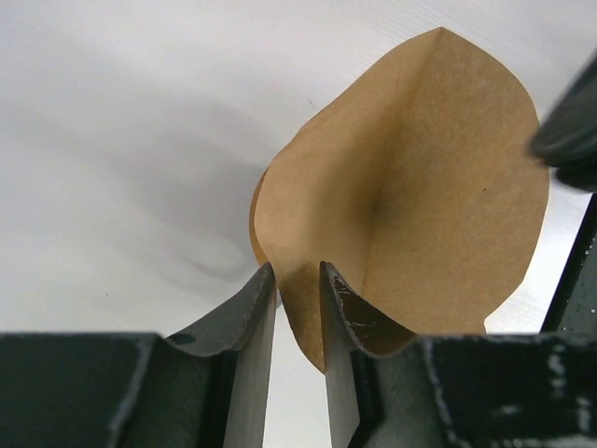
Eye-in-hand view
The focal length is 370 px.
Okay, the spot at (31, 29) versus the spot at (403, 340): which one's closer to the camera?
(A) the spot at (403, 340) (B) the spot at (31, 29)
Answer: A
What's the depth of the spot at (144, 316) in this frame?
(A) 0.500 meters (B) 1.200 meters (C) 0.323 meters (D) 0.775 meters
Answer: C
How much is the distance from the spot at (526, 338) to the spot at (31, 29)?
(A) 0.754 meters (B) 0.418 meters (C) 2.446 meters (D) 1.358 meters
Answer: B
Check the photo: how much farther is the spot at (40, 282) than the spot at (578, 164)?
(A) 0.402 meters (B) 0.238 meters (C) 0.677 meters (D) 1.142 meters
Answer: B
